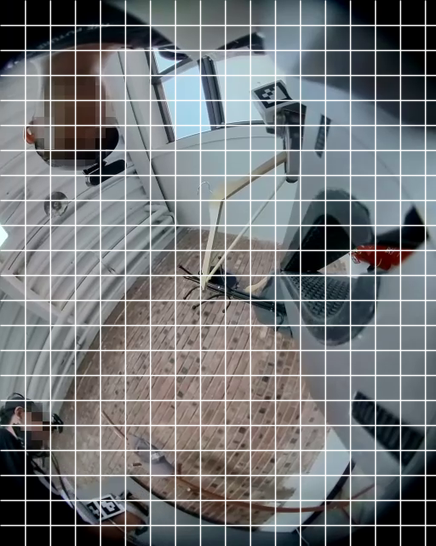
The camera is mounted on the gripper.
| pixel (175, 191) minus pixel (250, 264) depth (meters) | 0.22 |
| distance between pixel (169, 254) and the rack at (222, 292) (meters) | 1.05 |
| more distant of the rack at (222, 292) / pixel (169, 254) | pixel (169, 254) |
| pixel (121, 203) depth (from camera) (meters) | 1.26 |
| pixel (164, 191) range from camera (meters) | 1.55 |
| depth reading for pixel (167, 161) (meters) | 1.21 |
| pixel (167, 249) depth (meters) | 1.63 |
